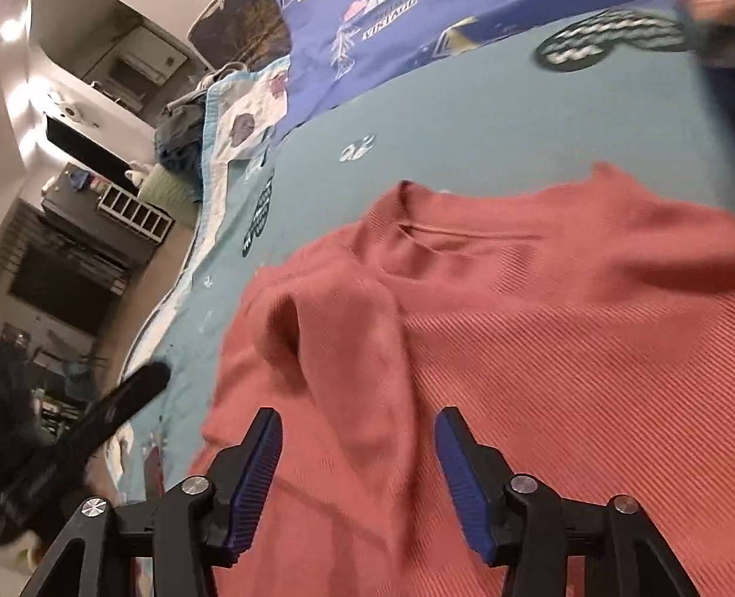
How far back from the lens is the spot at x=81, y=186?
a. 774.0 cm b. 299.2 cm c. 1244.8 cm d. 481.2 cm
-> b. 299.2 cm
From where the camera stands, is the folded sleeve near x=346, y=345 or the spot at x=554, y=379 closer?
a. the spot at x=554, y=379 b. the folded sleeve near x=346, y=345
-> a. the spot at x=554, y=379
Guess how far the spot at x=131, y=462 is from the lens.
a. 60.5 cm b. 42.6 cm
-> a. 60.5 cm
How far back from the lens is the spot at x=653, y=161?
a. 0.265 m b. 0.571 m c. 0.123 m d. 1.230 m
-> c. 0.123 m
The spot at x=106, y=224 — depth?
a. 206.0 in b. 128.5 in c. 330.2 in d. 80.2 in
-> b. 128.5 in
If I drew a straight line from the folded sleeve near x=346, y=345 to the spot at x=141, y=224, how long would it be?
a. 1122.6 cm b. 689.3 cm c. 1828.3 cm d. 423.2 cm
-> d. 423.2 cm
